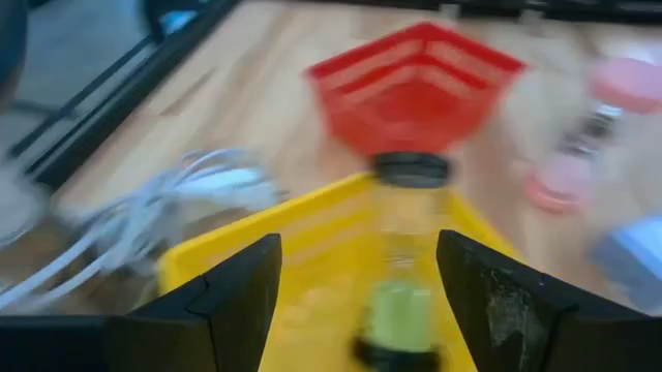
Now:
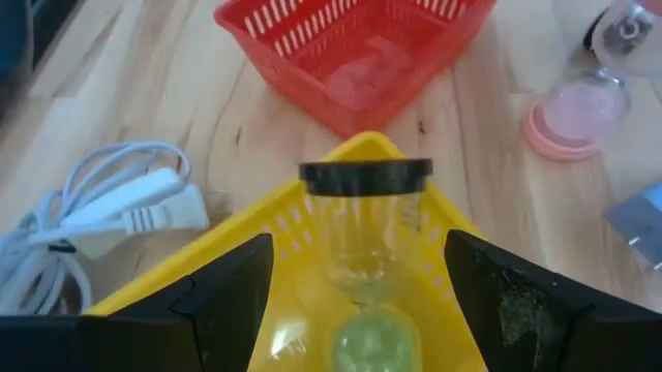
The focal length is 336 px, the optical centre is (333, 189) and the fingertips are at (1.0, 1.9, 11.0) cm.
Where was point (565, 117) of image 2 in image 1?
[557, 176]
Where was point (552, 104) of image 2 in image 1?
[545, 167]
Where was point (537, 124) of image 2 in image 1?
[534, 182]
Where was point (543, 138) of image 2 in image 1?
[539, 194]
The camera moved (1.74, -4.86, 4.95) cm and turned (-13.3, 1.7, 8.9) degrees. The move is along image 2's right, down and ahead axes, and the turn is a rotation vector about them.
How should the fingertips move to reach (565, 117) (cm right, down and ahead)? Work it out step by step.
Match in image 1: (557, 176)
Lens distortion: small
Without the rotation = (557, 176) rotated by (13.3, -1.7, -8.9) degrees = (542, 62)
Shift in y = 62 - 117 = -55 px
Pixels from centre = 62 - 189 = -127 px
Depth = (focal length * move down - pixels from centre * move ahead) / shift = (336 * (-4.86) - (-127) * 4.95) / (-55) = (-1632.96 - (-628.65)) / (-55) = -1004.31 / (-55) = 18.3 cm
Right of the camera ~ 12.8 cm
Down from the camera ~ -4.0 cm
Offset = (right, down, depth) - fingertips = (12.8, -4.0, 18.3) - (1.0, 1.9, 11.0) = (11.8, -5.9, 7.3) cm
Between the fingers? no
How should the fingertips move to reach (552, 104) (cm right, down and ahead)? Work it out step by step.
Match in image 1: (545, 167)
Lens distortion: small
Without the rotation = (545, 167) rotated by (13.3, -1.7, -8.9) degrees = (530, 54)
Shift in y = 54 - 104 = -50 px
Pixels from centre = 54 - 189 = -135 px
Depth = (focal length * move down - pixels from centre * move ahead) / shift = (336 * (-4.86) - (-135) * 4.95) / (-50) = (-1632.96 - (-668.25)) / (-50) = -964.71 / (-50) = 19.3 cm
Right of the camera ~ 12.8 cm
Down from the camera ~ -4.9 cm
Offset = (right, down, depth) - fingertips = (12.8, -4.9, 19.3) - (1.0, 1.9, 11.0) = (11.8, -6.8, 8.3) cm
Between the fingers? no
